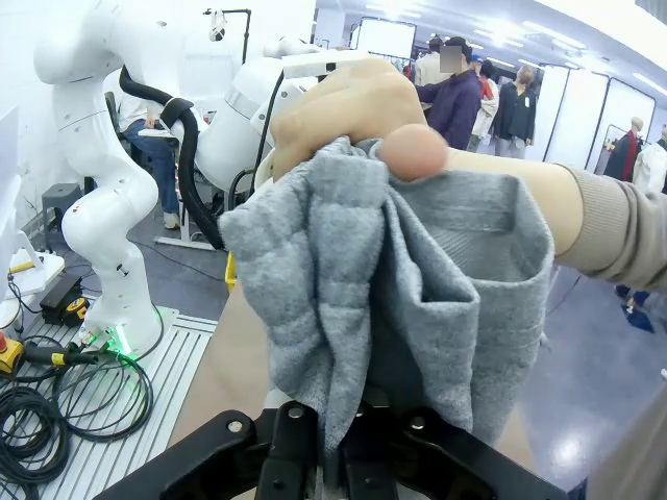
Between point (334, 370) and point (230, 56), the one lying at greater depth is point (230, 56).
Between point (522, 339) and point (548, 114), the one lying at greater depth is point (548, 114).
Between point (583, 353) and point (349, 305), the one lying at greater depth is point (583, 353).
